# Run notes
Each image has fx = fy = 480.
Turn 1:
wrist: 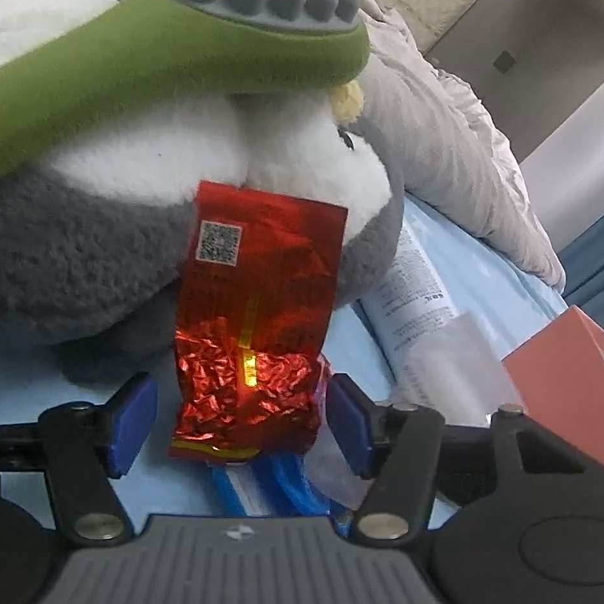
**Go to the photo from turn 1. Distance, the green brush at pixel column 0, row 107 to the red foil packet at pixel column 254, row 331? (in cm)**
About 10.1 centimeters.

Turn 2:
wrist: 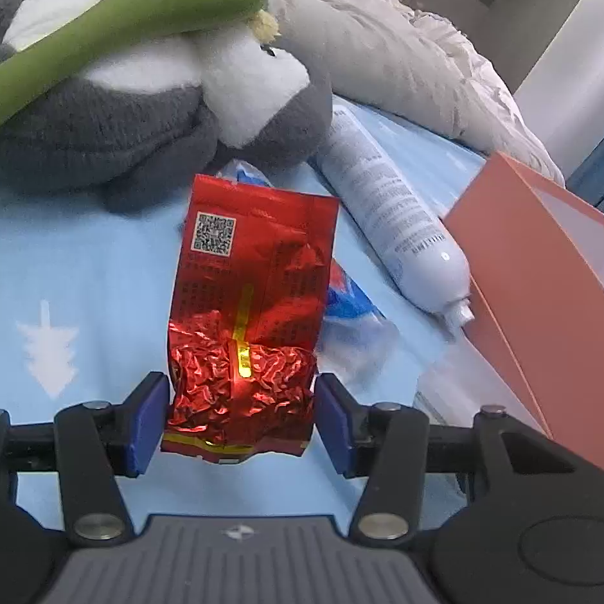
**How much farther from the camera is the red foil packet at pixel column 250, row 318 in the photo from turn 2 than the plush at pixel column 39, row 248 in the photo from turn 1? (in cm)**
5.1 centimeters.

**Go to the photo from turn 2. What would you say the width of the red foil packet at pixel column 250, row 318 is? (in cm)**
About 5.1 centimeters.

